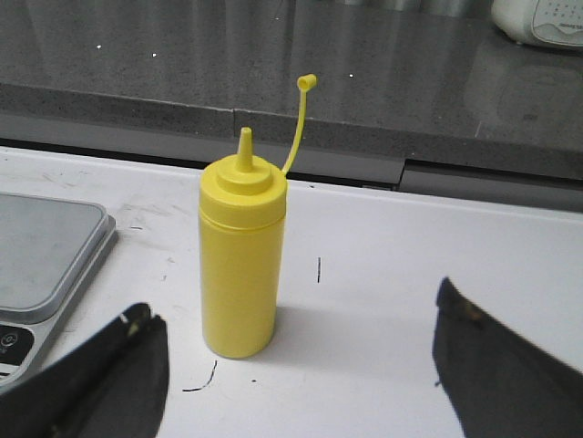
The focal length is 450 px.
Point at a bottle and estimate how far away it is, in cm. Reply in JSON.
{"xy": [241, 265], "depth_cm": 31.3}
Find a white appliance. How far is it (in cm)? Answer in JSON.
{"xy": [537, 18], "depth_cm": 81.3}
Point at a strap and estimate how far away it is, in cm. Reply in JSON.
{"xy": [307, 84], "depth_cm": 31.1}
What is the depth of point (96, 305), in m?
0.414
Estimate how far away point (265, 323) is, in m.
0.371
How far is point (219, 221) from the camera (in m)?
0.292
